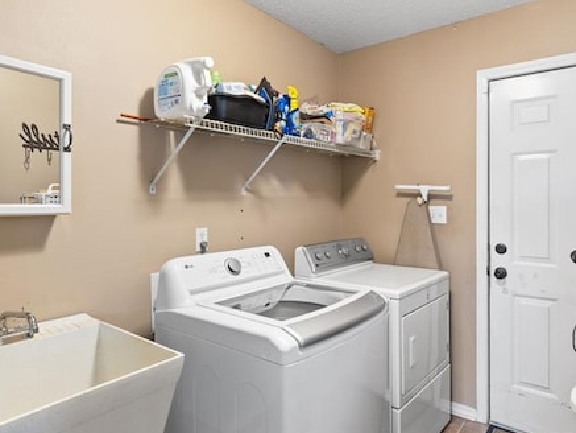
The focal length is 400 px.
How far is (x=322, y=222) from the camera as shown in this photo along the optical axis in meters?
2.81

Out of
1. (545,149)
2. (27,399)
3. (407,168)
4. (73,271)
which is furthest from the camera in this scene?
(407,168)

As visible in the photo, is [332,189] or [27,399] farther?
[332,189]

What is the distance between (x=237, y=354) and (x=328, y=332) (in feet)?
1.04

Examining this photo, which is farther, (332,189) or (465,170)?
(332,189)

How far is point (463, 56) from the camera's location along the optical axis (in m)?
2.43

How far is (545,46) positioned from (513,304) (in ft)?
4.80

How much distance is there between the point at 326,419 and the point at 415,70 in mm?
2211

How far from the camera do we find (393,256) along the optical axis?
2.74 metres

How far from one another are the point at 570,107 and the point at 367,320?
166 centimetres

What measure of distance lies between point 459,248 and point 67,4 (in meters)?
2.35

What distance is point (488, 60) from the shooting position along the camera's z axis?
7.69ft

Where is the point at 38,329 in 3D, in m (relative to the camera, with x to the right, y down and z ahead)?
(-0.84, 0.38, 1.37)

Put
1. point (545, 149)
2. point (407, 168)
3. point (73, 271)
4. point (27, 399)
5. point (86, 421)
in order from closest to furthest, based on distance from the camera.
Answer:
point (86, 421)
point (27, 399)
point (73, 271)
point (545, 149)
point (407, 168)

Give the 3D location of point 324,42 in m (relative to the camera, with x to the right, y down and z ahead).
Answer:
(0.26, -1.22, 2.79)

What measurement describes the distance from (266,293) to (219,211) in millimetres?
517

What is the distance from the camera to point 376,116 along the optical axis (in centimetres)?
282

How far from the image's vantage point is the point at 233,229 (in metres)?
2.16

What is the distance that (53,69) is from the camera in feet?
4.60

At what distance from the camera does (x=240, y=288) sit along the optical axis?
1849 millimetres

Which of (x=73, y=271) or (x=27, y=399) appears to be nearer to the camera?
(x=27, y=399)

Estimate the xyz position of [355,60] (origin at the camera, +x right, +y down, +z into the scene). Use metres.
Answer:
(0.50, -1.15, 2.93)

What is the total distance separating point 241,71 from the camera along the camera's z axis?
2220 millimetres
